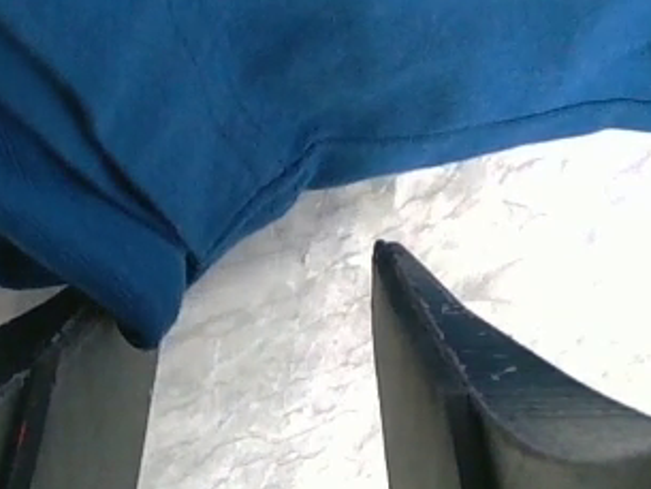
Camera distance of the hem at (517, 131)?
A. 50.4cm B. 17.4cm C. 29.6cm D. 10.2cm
B
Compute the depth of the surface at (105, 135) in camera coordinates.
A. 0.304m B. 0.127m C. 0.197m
B
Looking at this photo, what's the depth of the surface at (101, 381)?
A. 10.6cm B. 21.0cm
A
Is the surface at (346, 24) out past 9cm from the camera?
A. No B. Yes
B
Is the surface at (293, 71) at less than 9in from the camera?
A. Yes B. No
A
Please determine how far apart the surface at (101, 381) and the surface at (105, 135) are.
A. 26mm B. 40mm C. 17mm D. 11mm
B
